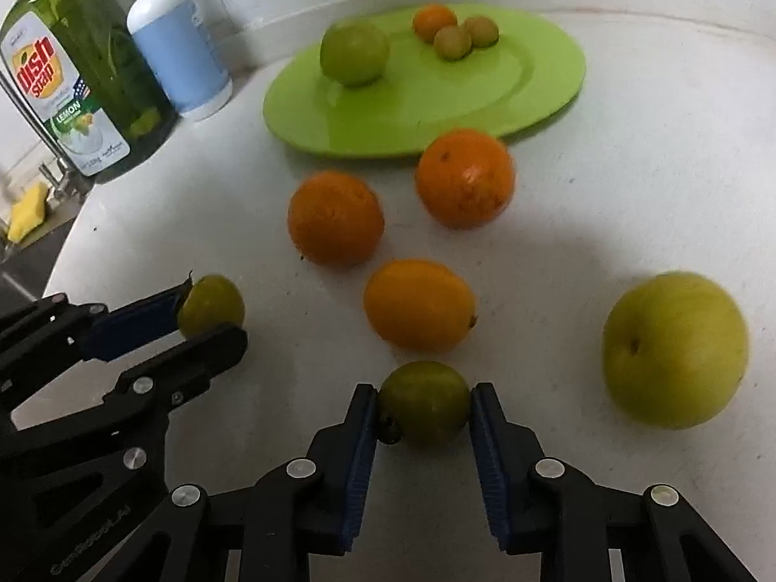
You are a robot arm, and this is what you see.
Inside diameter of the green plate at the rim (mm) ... 195
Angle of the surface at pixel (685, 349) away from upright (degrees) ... 63
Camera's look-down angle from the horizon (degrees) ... 56
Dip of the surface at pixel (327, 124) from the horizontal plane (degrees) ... 22
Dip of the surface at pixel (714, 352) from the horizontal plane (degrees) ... 23
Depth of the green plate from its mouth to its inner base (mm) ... 15
